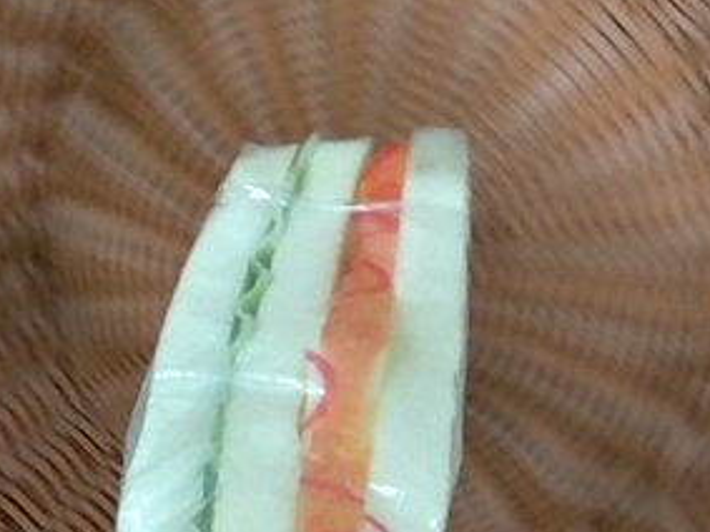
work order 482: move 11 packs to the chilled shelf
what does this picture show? a sandwich with white bread, a green filling and an orange-red filling, in clear wrapping against brown woven wicker.
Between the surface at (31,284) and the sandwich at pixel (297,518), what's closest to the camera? The sandwich at pixel (297,518)
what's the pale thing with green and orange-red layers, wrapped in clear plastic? it's a sandwich.
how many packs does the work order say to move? it says to move 11 packs.
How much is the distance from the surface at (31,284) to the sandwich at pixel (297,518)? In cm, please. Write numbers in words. Twenty-one centimetres
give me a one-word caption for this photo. sandwich
